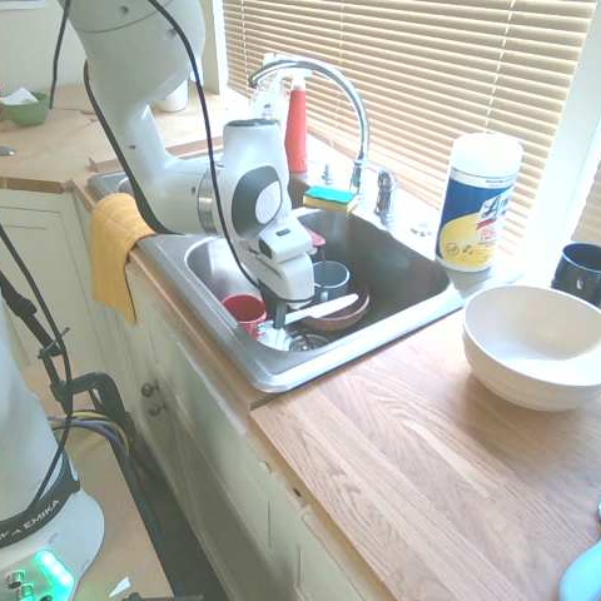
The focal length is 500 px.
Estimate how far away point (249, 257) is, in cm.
79.0
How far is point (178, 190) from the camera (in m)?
0.603
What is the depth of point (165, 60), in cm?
43.2
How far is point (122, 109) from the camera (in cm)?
51.1
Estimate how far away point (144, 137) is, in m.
0.578
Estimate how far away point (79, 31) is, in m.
0.419
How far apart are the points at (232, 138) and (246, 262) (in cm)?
23.9
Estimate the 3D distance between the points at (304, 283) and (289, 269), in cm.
3.4
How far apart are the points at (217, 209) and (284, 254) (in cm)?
12.9
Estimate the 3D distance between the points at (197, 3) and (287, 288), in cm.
36.8
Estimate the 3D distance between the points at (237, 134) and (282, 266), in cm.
18.0
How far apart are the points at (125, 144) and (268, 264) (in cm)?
26.8
